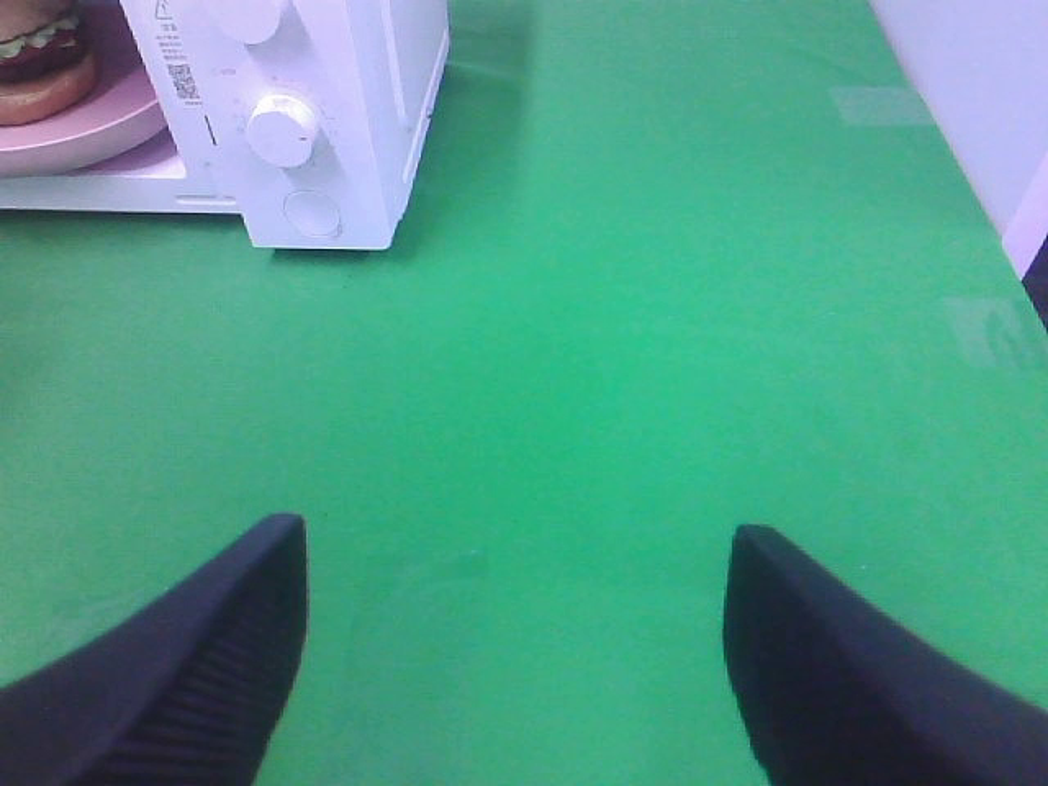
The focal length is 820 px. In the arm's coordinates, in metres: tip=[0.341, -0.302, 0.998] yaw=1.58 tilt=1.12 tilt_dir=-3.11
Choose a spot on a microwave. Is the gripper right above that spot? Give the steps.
Microwave: pixel (329, 99)
Spot straight below the gripper: below the picture
Error right in the picture ≈ -0.105 m
Error up in the picture ≈ 0.352 m
Picture right, in the arm's axes = (cos(yaw), sin(yaw)) = (cos(1.58), sin(1.58)) = (-0.009, 1.000)
Picture up, in the arm's axes = (-sin(yaw), cos(yaw)) = (-1.000, -0.009)
Move = error right * picture right + error up * picture up = -0.105 * (-0.009, 1.000) + 0.352 * (-1.000, -0.009) = (-0.351, -0.108) m
Target = tip + move = (0.341, -0.302) + (-0.351, -0.108) = (-0.010, -0.410) m
Length of the move = sqrt((-0.351)^2 + (-0.108)^2) = 0.367 m
Lined up (within 0.02 m)? 0.367 >= 0.02, so no
